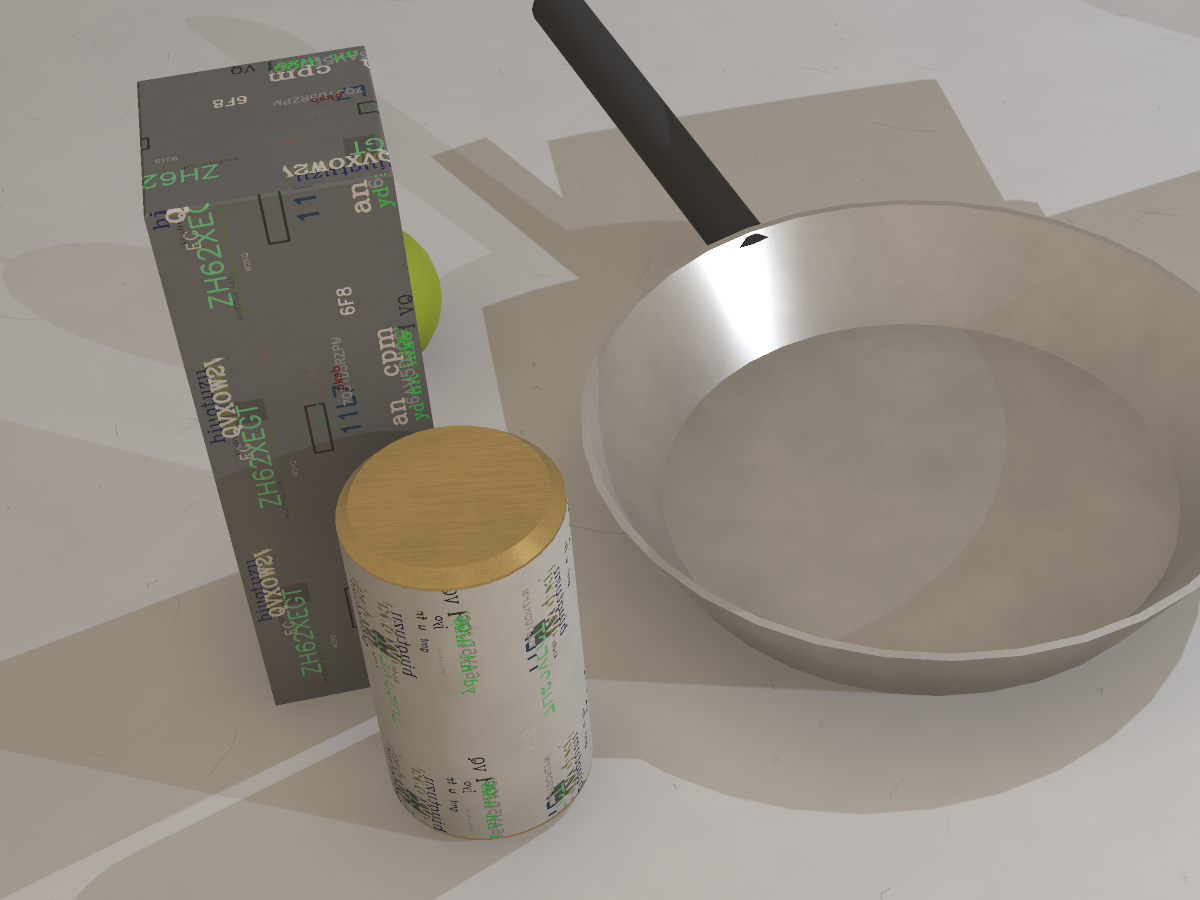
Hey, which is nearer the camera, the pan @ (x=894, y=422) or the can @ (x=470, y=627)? The can is nearer.
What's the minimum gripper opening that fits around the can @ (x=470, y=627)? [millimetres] Best guess: 64 millimeters.
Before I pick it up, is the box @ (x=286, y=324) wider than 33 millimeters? Yes.
